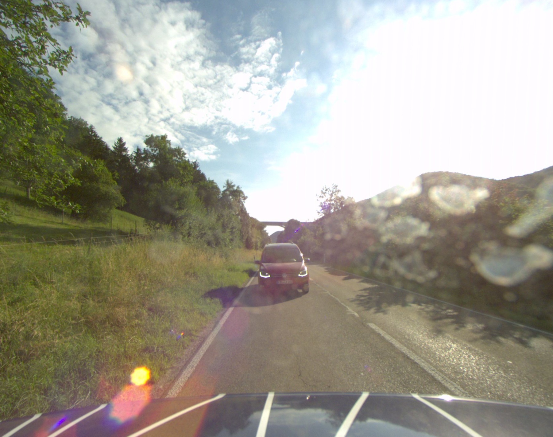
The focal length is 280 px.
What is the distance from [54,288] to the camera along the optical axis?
21.0 ft

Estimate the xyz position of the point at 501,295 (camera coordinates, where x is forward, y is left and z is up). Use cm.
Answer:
(930, -756, -260)

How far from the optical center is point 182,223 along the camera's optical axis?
1959 centimetres

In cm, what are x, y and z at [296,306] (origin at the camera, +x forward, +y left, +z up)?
(777, -56, -252)

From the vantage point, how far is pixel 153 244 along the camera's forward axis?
1555 cm

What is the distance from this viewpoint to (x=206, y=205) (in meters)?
28.7

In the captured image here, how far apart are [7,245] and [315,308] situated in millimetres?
12847

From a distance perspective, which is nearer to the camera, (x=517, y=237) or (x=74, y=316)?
(x=74, y=316)

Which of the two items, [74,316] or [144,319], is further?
[144,319]

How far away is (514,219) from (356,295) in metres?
5.28

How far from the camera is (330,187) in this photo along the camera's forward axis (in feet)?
163

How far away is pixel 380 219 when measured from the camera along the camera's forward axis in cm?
2218

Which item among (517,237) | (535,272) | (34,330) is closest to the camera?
(34,330)

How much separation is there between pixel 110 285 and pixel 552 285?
42.8 feet

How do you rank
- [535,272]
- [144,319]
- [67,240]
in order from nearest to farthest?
[144,319]
[535,272]
[67,240]

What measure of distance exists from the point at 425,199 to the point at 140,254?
14613 mm

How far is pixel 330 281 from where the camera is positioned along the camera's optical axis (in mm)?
13463

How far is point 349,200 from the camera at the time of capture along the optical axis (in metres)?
50.2

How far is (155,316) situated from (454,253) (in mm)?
11612

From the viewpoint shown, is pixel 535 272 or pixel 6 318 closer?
pixel 6 318

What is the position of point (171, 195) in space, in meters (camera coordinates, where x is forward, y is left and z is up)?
(19.72, 7.39, 1.56)

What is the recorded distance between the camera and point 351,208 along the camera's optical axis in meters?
48.6

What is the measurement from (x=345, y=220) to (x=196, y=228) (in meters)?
33.2
